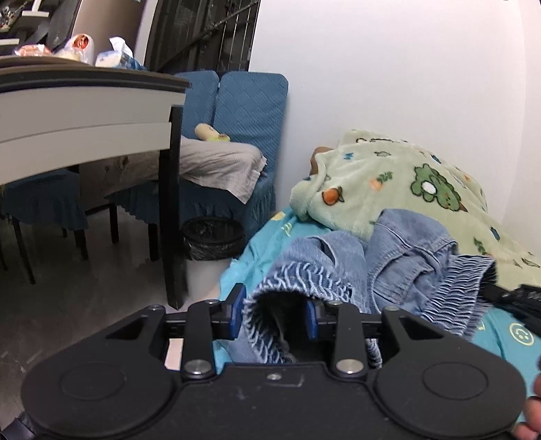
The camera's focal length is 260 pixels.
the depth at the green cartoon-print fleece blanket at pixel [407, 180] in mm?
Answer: 632 millimeters.
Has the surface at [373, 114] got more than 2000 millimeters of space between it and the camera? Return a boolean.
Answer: False
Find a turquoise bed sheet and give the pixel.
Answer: [268, 242]
